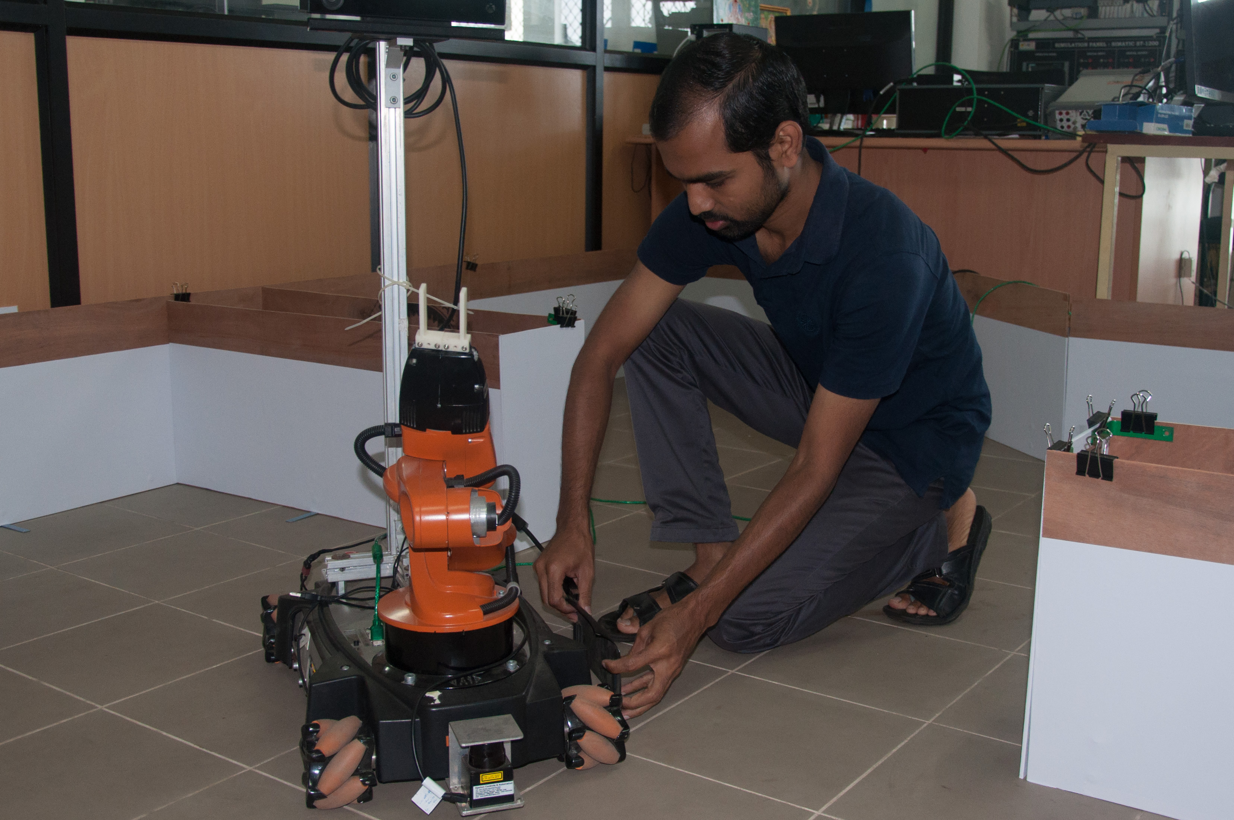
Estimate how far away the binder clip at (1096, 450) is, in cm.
135.9
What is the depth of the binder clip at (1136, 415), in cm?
150.0
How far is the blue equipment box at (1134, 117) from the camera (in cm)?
285.7
